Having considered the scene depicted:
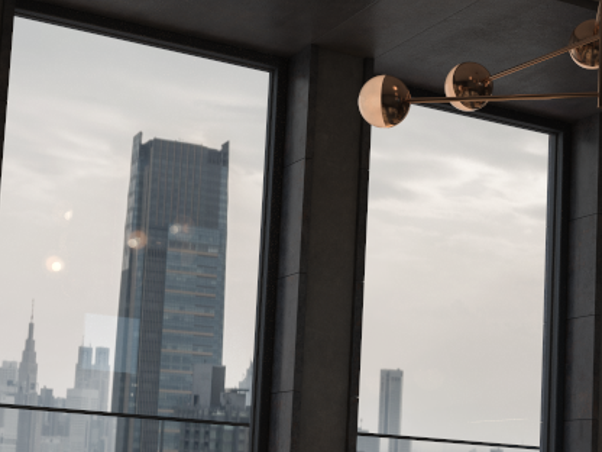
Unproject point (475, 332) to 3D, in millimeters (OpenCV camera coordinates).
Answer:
(998, 609, 7274)

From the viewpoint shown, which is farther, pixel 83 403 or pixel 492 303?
pixel 492 303

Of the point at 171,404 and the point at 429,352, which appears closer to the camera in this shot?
the point at 171,404

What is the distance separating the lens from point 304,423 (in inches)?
251

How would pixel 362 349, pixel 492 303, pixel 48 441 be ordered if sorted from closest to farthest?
1. pixel 48 441
2. pixel 362 349
3. pixel 492 303

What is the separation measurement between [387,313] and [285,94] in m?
1.30

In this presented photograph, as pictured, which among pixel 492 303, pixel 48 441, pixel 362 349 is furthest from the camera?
pixel 492 303

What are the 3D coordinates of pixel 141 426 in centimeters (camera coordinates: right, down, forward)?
(-79, 99, 627)

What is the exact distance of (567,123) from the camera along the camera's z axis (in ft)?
25.5

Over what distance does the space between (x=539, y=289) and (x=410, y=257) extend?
903 millimetres

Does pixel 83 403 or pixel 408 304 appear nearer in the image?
pixel 83 403

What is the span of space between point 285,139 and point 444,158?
3.43 ft

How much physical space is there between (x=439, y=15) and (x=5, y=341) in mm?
2593

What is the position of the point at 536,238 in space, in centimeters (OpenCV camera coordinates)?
(140, 8, 758)

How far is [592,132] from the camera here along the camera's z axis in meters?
7.60

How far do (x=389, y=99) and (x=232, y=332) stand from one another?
229 centimetres

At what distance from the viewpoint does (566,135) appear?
7759 millimetres

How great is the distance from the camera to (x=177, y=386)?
639 cm

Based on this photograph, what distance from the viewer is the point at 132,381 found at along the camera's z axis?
629 cm

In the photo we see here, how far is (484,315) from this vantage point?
7.32 metres

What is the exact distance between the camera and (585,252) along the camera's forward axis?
748cm

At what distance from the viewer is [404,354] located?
7035 millimetres

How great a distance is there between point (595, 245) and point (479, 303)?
0.76 metres
